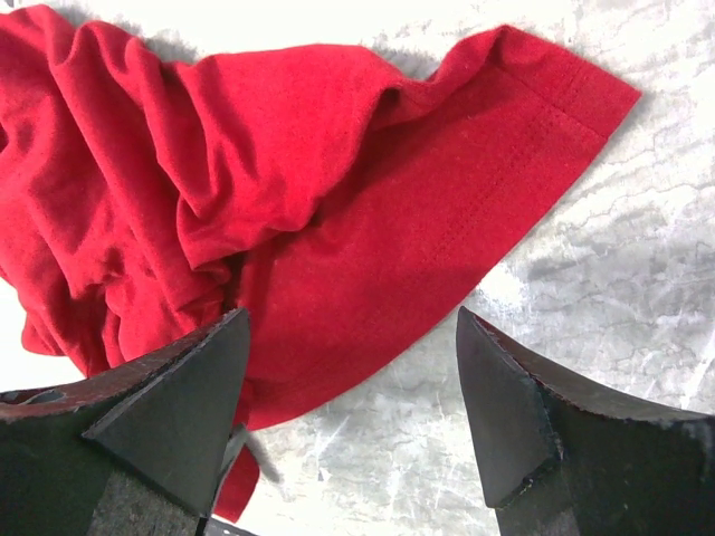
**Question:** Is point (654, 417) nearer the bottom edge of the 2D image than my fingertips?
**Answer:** Yes.

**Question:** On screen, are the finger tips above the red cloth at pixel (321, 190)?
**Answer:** No.

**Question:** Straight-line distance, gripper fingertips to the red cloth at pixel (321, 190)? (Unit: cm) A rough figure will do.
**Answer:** Around 6 cm.

